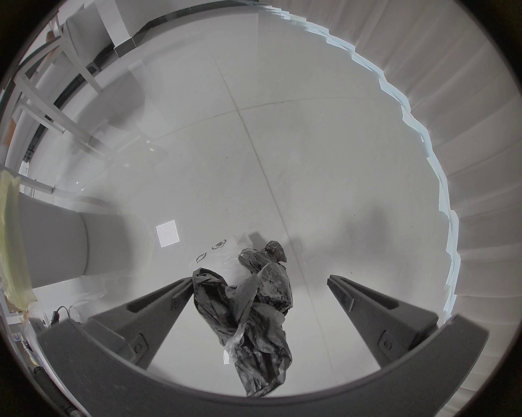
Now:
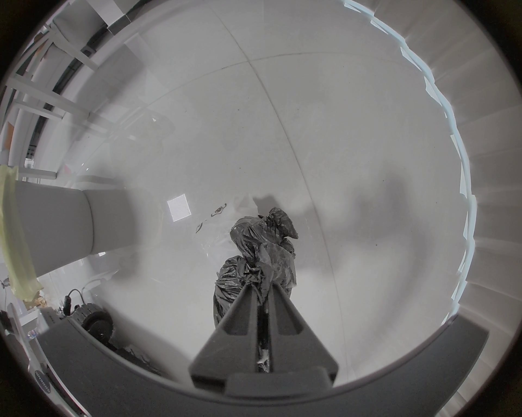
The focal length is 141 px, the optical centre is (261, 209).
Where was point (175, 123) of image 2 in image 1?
[170, 160]
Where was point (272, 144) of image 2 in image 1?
[255, 186]
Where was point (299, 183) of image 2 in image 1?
[278, 221]
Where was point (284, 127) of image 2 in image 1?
[266, 171]
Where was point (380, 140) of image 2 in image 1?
[353, 177]
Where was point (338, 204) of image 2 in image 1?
[314, 237]
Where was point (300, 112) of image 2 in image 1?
[280, 157]
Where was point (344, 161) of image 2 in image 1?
[318, 199]
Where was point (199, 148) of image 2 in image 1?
[191, 186]
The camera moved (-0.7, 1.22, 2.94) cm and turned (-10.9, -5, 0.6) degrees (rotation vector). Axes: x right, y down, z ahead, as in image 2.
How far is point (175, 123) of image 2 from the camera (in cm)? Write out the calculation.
In image 1: (170, 160)
Lens distortion: too large to triangulate
Estimated depth ≈ 19.5 cm
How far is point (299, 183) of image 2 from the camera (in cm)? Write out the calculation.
In image 1: (278, 221)
Lens distortion: small
Corrected for the turn = (278, 221) rotated by (10.9, 5, -0.6) degrees = (291, 194)
Parallax in y = 194 − 183 = 11 px
Pixels from centre = 194 − 209 = -15 px
Depth = (focal length × move down − pixels from centre × move ahead) / parallax = (141 × 1.22 − (-15) × 2.94) / 11 = (172.02 − (-44.1)) / 11 = 216.12 / 11 = 19.6 cm
